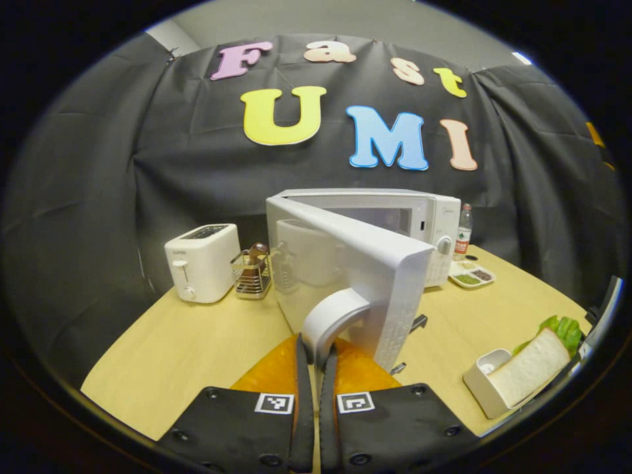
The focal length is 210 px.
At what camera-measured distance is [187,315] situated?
40.5cm

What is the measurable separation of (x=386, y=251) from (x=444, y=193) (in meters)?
0.948

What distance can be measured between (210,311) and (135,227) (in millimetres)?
619

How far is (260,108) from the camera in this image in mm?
675

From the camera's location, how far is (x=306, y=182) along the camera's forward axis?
0.771m

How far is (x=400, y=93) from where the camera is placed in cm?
69.9

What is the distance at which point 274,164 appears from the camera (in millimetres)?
733

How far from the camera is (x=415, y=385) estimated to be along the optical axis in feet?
0.214

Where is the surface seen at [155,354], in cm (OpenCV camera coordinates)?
(-31.4, 26.0, 25.4)

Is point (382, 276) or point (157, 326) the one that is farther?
point (157, 326)

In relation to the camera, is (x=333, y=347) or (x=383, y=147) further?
(x=383, y=147)

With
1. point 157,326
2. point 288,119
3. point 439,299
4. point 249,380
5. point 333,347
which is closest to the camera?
point 249,380

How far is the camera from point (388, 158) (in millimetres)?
779

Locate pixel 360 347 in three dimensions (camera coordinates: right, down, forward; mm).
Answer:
(31, 86, 125)

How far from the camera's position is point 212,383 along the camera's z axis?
22.6 cm

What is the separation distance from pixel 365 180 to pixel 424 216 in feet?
1.353

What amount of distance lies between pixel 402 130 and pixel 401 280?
91.4cm

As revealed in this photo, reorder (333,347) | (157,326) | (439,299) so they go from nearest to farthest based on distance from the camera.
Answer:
(333,347) < (157,326) < (439,299)

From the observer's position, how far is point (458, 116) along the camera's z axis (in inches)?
29.20

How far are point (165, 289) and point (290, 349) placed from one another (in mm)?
984

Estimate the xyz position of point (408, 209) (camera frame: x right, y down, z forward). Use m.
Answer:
(0.212, -0.071, 0.446)

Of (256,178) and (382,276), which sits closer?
(382,276)

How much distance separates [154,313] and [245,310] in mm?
257
